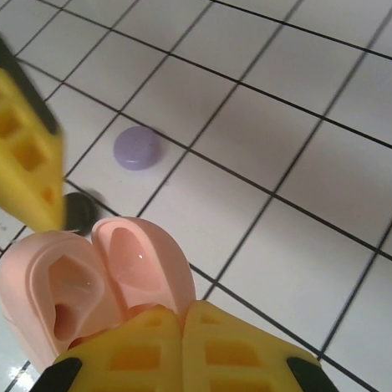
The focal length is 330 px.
1. Can you tell how far the surface at column 99, row 242 is from the camera?
I'd say 84 mm.
2. Depth estimate for the open pink charging case at column 96, row 278, please.
Maybe 82 mm.
3. In this photo, does the surface at column 360, row 105 lie less than 100 mm from the point the shot was taken from?
No
4. Estimate the distance between the camera and the surface at column 190, row 213.
Its depth is about 323 mm.
